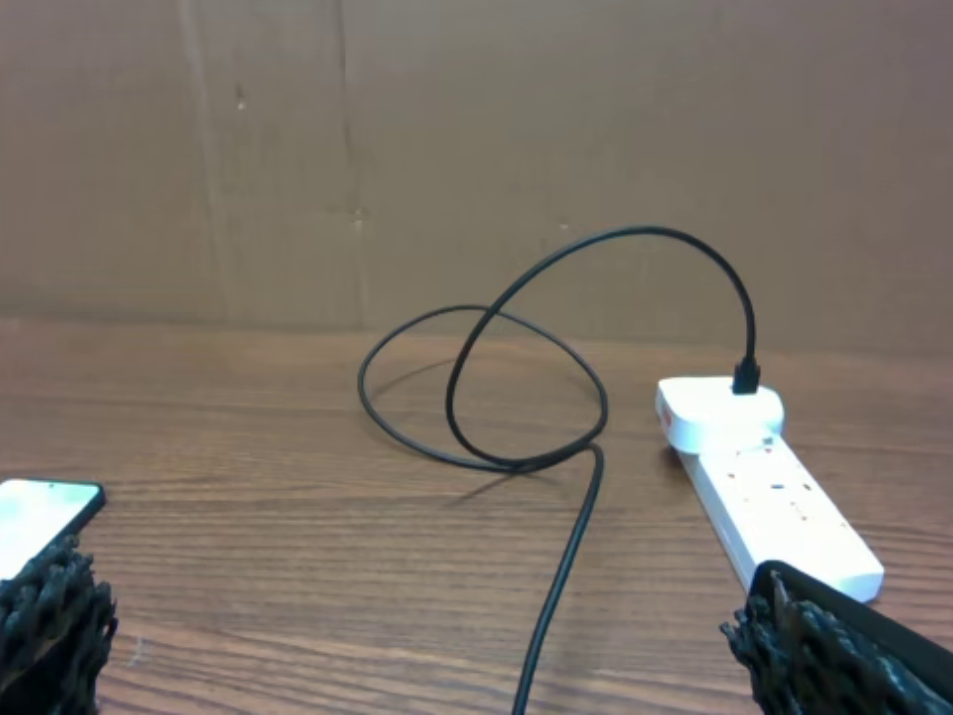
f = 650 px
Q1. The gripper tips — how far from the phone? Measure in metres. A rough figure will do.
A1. It's 0.39 m.

